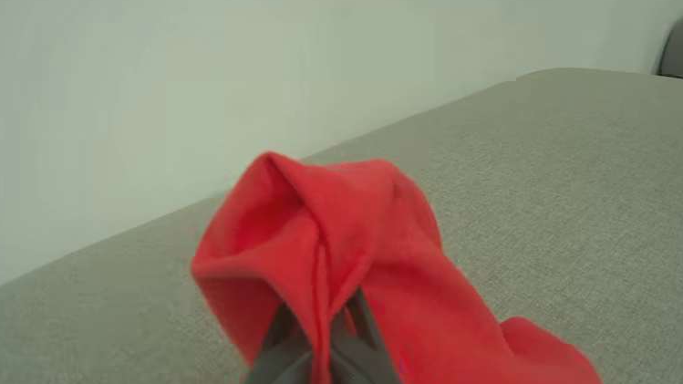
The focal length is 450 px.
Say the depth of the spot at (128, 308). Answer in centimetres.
23.5 cm
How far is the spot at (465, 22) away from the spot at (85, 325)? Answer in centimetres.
53.6 cm
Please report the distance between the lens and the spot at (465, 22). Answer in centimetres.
58.6 cm
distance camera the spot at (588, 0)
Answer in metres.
0.731 m
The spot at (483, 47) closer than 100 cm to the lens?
yes
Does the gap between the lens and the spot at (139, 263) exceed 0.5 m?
no
